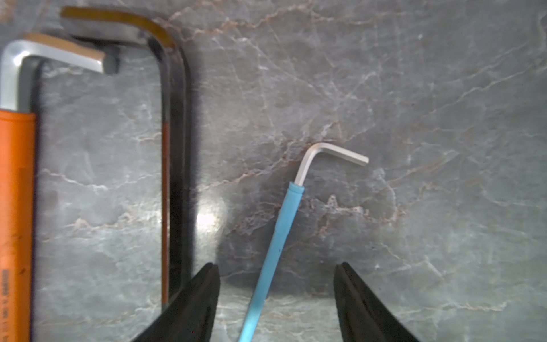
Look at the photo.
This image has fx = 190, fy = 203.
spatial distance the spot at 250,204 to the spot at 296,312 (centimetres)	6.3
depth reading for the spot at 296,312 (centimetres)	10.5
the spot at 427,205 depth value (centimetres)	9.5
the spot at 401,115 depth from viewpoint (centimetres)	8.7
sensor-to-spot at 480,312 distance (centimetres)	10.6
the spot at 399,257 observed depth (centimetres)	10.0
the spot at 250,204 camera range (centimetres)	9.4
